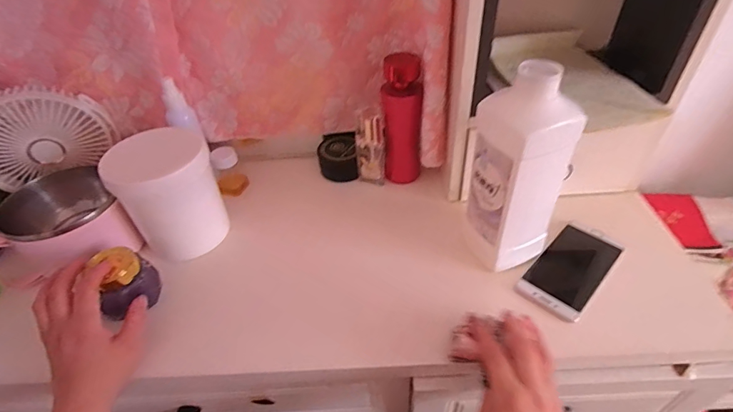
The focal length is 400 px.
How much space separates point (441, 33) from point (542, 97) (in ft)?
0.562

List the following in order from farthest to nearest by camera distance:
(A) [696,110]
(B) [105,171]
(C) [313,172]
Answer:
(A) [696,110] → (C) [313,172] → (B) [105,171]

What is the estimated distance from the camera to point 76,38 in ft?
1.741

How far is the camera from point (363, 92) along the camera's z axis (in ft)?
1.973

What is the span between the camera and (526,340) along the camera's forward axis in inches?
14.92

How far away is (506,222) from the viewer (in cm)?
43.3

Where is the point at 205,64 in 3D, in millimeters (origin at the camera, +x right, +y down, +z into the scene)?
(-221, -195, 559)

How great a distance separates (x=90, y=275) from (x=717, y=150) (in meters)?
1.029

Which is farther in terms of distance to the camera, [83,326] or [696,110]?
[696,110]

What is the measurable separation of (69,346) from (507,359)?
0.414 metres

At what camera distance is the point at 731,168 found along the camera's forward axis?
0.755 m

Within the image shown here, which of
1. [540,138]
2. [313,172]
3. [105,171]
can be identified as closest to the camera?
[540,138]

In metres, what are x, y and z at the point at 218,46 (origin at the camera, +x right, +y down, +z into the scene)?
(-0.200, -0.214, 0.545)

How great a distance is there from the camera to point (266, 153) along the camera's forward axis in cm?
66.8

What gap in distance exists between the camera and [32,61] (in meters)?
0.552

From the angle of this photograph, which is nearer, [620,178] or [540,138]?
[540,138]

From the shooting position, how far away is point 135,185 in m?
0.435

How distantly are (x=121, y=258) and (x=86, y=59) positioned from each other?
0.986 feet

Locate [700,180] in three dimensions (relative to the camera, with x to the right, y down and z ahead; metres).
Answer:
(0.652, -0.050, 0.788)

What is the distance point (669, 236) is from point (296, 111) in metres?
0.543

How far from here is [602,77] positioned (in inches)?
19.43

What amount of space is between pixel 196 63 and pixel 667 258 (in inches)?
25.89
